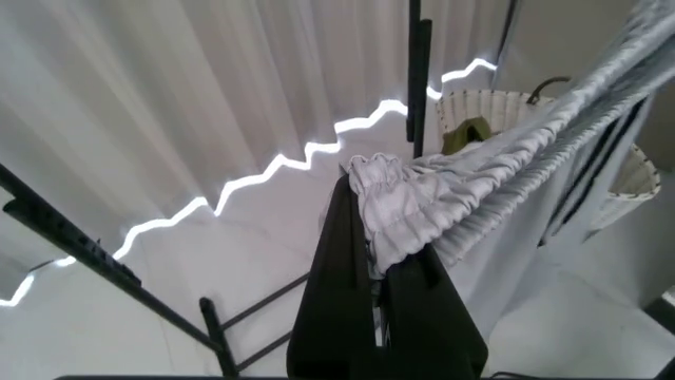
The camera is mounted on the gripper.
[request] The surface at column 145, row 356 vs the surface at column 550, row 54: is the first one nearer the camera? Write 1 for yes and 0 for no.
[reply] 1
[request] The surface at column 300, row 184 or the surface at column 209, row 86, farther from camera?
[reply] the surface at column 300, row 184
[request] Depth reading at the surface at column 223, row 69?
[reply] 45.4 in
[request] In this picture, how far from the camera is the surface at column 74, row 315?
[reply] 46.3 in
